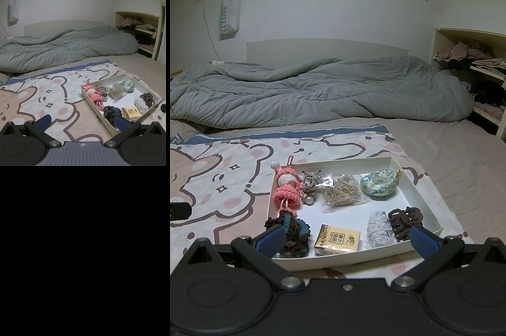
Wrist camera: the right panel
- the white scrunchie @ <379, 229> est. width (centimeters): 4.4
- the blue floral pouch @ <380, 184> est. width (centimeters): 9.5
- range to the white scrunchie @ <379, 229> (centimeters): 32.8
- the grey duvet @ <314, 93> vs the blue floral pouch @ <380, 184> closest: blue floral pouch
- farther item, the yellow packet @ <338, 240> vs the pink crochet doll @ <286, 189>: pink crochet doll
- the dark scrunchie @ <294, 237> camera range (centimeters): 30.6
